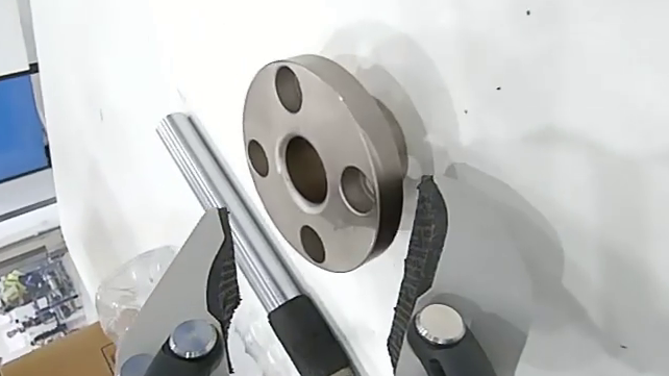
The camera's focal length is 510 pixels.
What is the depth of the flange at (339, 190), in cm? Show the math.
Physical size: about 5.1 cm
Opposite edges: (295, 57), (364, 265)
Size in the image = sqrt((364 - 295)^2 + (265 - 57)^2) = 219 px
Distance from the camera = focal length * physical size / size in the image = 510 * 5.1 / 219 = 11.9 cm
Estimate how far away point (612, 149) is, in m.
0.084
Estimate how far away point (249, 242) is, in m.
0.208
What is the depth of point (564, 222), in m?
0.097
